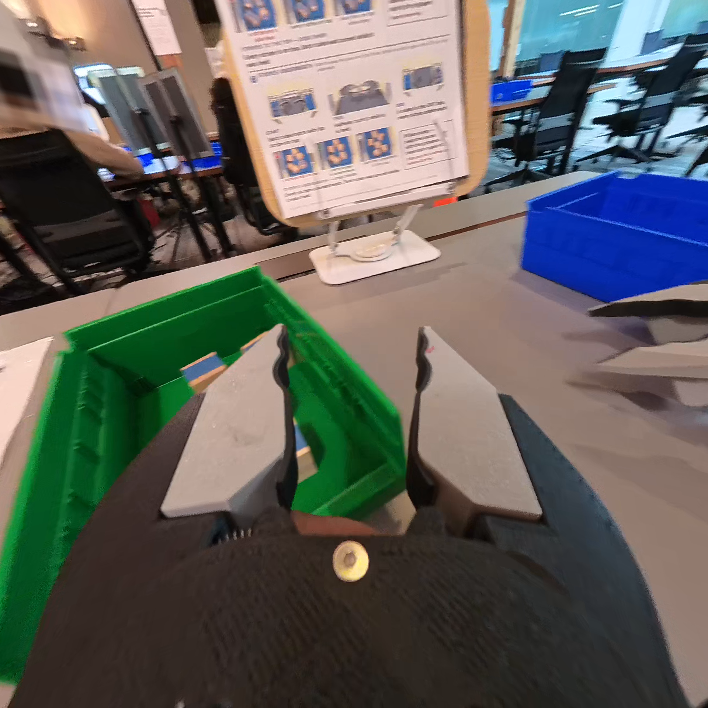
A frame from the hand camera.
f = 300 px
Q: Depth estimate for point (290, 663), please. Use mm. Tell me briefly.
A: From the lens, point (290, 663) is about 40 mm away.
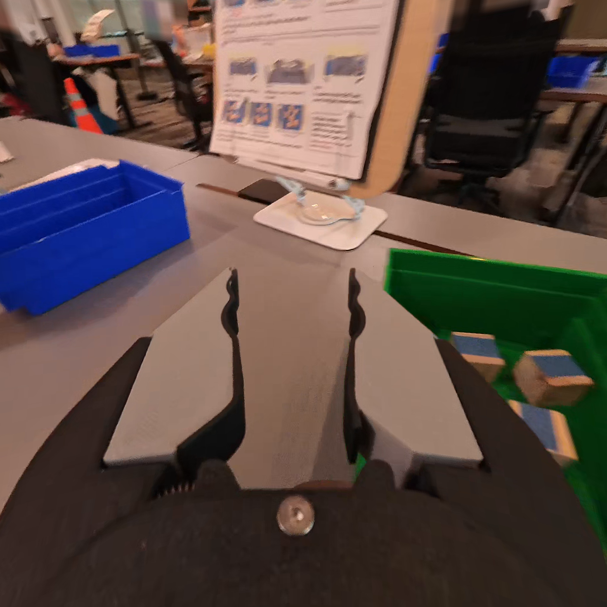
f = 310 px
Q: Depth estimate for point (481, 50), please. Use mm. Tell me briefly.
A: From the lens, point (481, 50) is about 1417 mm away.
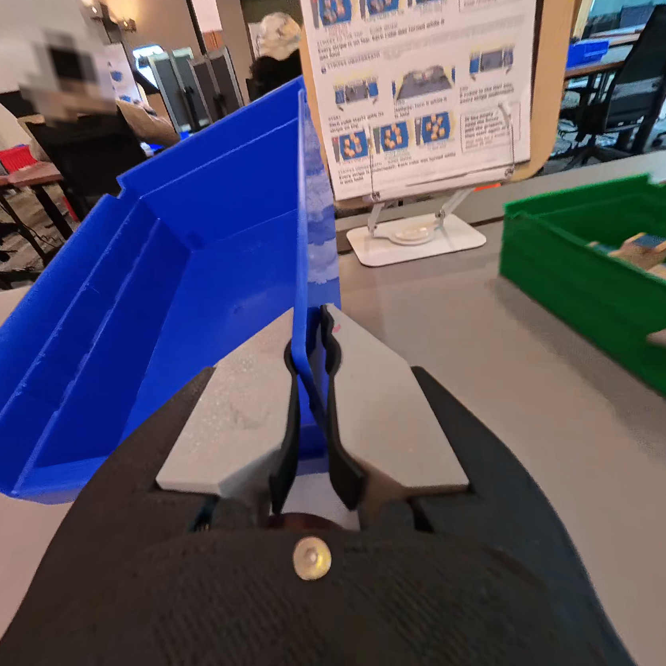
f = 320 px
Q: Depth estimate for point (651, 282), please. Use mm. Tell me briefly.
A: From the lens, point (651, 282) is about 292 mm away.
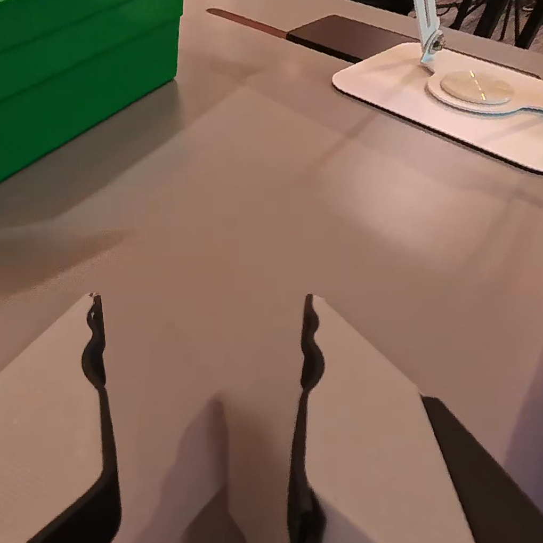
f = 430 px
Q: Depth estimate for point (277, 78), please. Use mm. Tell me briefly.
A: From the lens, point (277, 78) is about 465 mm away.
